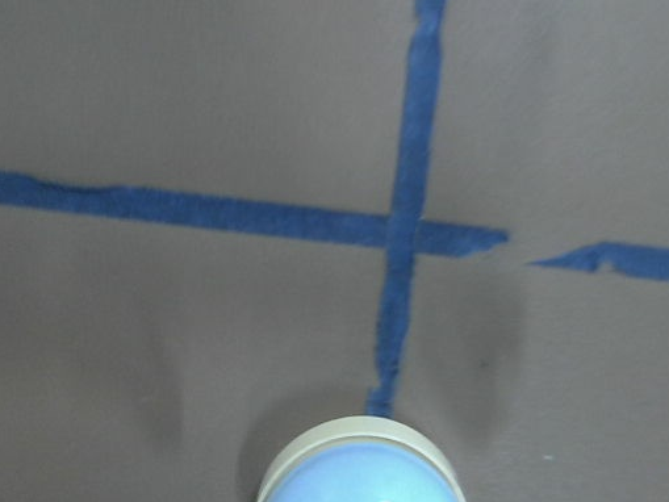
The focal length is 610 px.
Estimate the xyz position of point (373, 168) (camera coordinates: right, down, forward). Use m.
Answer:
(0.012, -0.024, 0.181)

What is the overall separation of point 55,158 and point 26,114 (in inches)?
0.59

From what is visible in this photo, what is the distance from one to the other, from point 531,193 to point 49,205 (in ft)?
0.470

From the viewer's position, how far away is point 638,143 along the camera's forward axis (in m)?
0.180

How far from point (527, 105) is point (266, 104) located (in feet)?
0.254

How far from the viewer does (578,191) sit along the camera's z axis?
0.594 feet

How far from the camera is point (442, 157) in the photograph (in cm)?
18.1

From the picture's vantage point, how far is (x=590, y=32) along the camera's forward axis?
0.582ft

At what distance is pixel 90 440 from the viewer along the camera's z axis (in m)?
0.188

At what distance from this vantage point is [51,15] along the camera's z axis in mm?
178

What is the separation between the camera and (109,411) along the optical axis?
0.187 metres

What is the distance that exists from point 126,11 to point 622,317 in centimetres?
17.3

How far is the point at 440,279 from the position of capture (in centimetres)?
18.3

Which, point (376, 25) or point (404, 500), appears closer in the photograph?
point (404, 500)

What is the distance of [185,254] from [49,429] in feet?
0.220

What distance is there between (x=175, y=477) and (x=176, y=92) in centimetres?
11.5

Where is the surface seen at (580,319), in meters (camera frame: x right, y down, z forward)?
(0.074, 0.021, 0.184)

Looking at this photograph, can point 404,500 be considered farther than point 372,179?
No

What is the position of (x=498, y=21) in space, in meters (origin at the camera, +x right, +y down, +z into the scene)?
(0.048, -0.068, 0.177)

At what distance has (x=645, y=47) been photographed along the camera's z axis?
17.8 centimetres
